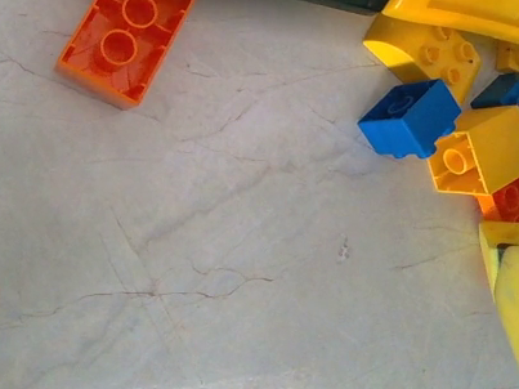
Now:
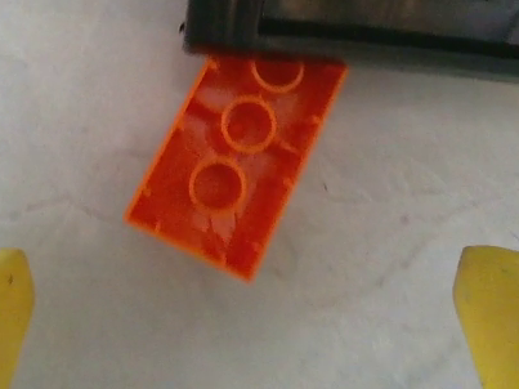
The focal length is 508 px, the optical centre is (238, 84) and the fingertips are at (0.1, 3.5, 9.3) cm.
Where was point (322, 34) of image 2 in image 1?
out of view
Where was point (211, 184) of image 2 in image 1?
[114, 47]
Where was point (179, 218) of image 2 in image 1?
[93, 65]
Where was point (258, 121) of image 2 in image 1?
[146, 10]
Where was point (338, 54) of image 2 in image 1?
out of view
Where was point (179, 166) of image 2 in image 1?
[94, 34]
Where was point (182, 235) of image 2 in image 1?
[95, 75]
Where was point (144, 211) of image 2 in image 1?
[70, 59]
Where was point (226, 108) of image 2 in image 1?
out of view
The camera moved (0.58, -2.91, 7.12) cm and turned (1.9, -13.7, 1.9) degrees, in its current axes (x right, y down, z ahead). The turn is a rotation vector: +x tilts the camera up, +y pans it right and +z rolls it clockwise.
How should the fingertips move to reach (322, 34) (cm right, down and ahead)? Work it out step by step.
Match in image 1: out of view, so can't triangulate
Depth by eye ≈ 11.2 cm
Right of the camera = (x - centre x) × depth / focal length = (322 - 238) × 11.2 / 508 = 1.9 cm
Down from the camera = (y - centre y) × depth / focal length = (34 - 84) × 11.2 / 508 = -1.1 cm
Offset = (right, down, depth) - fingertips = (1.9, -1.1, 11.2) - (0.1, 3.5, 9.3) = (1.8, -4.6, 1.9) cm
Is that point where the fingertips would close? no
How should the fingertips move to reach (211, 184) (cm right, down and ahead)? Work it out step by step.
Match in image 1: (114, 47)
Lens distortion: small
Corrected for the turn = (114, 47) rotated by (-1.9, 13.7, -1.9) degrees = (237, 67)
Parallax in y = 67 - 184 = -117 px
Pixels from centre = 67 - 84 = -17 px
Depth = (focal length × move down - pixels from centre × move ahead) / parallax = (508 × (-2.91) - (-17) × 7.12) / (-117) = (-1478.28 - (-121.04)) / (-117) = -1357.24 / (-117) = 11.6 cm
Right of the camera = (x - centre x) × depth / focal length = (211 - 238) × 11.6 / 508 = -0.6 cm
Down from the camera = (y - centre y) × depth / focal length = (184 - 84) × 11.6 / 508 = 2.3 cm
Offset = (right, down, depth) - fingertips = (-0.6, 2.3, 11.6) - (0.1, 3.5, 9.3) = (-0.7, -1.2, 2.3) cm
Is that point where the fingertips would close? no
